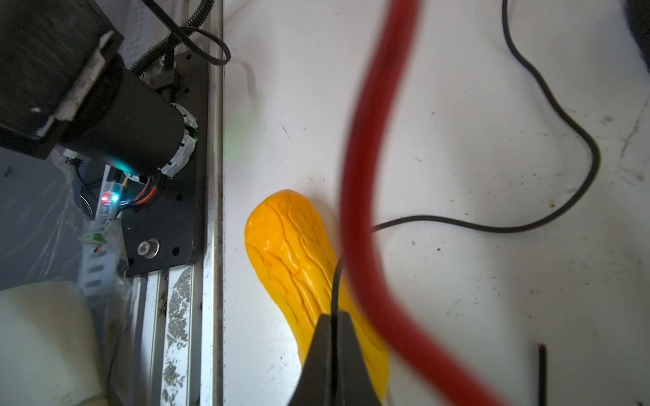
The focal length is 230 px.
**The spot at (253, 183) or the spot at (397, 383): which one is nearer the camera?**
The spot at (397, 383)

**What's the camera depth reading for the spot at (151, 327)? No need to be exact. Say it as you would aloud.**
Six inches

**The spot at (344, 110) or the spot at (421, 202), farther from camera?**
The spot at (344, 110)

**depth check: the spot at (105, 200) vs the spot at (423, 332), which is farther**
The spot at (105, 200)

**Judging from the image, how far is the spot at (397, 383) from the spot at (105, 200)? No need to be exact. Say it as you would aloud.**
Ten inches

